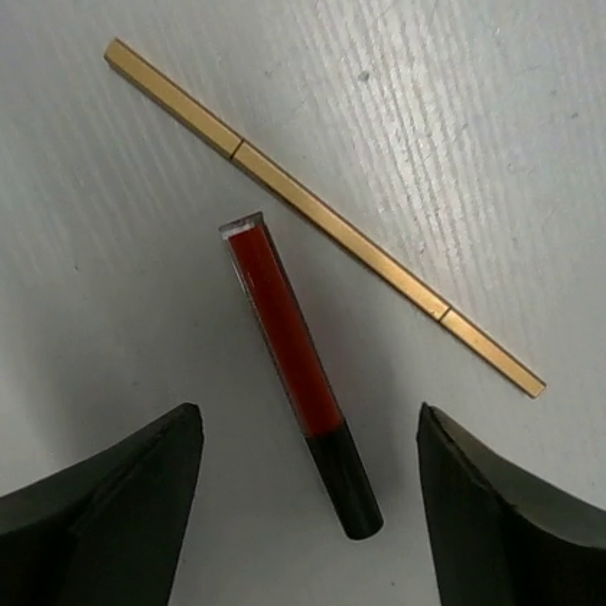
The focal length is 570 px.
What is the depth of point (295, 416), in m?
0.18
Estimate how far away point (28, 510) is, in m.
0.08
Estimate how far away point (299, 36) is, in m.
0.14
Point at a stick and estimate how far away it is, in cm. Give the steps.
Position in the image: (323, 218)
Opposite edges: (108, 47), (543, 390)
Size in the image = √((543 - 108)² + (390 - 47)²) = 554 px
Physical size ≈ 15.5 cm
Depth = focal length · physical size / size in the image = 570 · 15.5 / 554 = 15.9 cm
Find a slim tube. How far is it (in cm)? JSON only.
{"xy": [300, 368], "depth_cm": 16.5}
